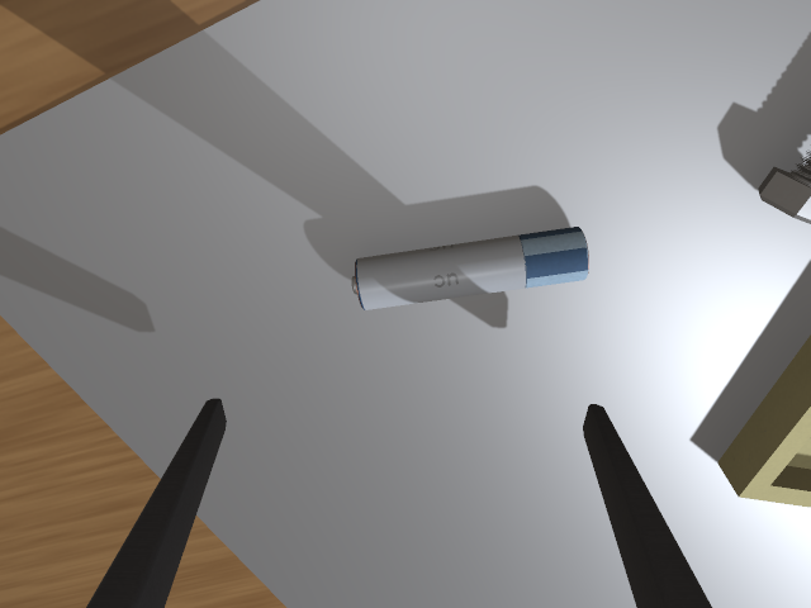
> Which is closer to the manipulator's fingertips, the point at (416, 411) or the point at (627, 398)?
The point at (416, 411) is nearest.
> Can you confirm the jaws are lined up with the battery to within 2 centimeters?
No
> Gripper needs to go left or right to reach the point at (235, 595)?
For the point at (235, 595), it's left.
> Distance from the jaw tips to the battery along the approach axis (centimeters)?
It's 0.8 centimeters.
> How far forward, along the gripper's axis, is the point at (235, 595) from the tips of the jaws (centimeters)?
That'd be 1.1 centimeters.
